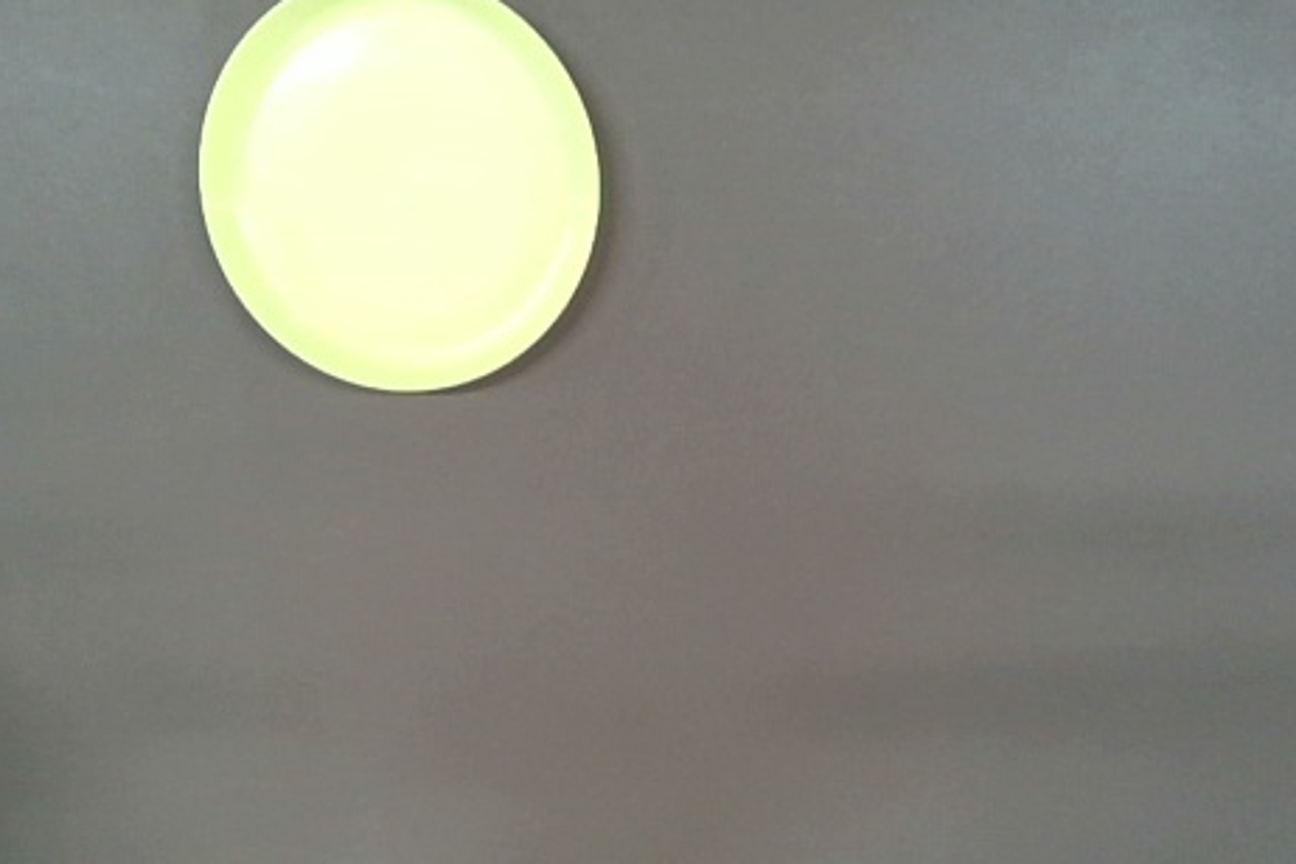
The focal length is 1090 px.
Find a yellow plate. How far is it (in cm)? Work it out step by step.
Position in the image: (396, 144)
Edges: (200, 180), (598, 180)
Apparent size = 598 - 200 = 398 px
Real size ≈ 18.6 cm
Depth = focal length · real size / apparent size = 1090 · 18.6 / 398 = 50.9 cm
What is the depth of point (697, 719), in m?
0.596
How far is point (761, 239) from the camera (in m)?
0.520
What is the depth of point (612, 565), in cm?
57.0
